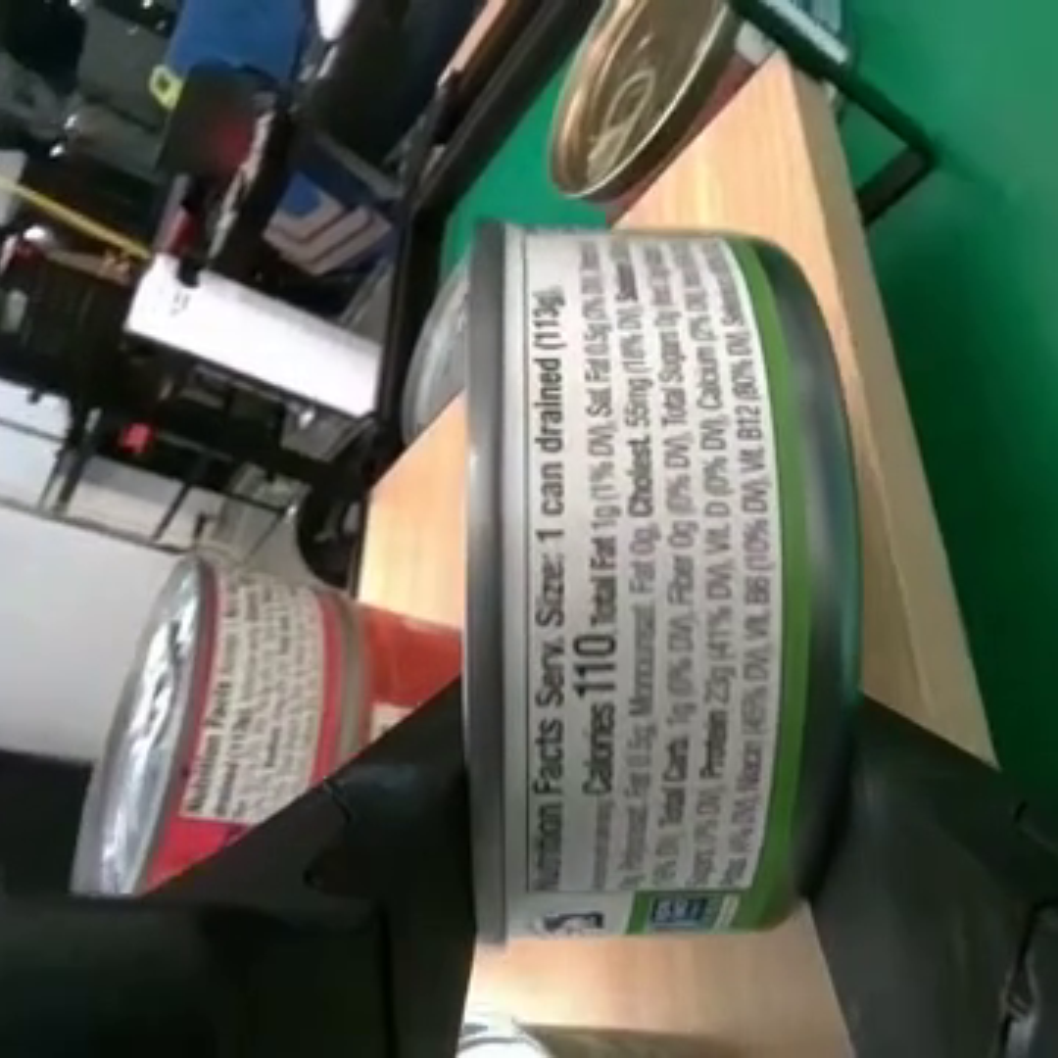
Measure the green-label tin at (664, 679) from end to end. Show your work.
Actual size ≈ 6.9 cm
Opposite edges: (664, 233), (664, 933)
Size in pixels = 933 − 233 = 700 px
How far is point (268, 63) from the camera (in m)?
2.239
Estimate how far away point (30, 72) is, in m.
3.343
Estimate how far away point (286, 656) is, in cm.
18.8
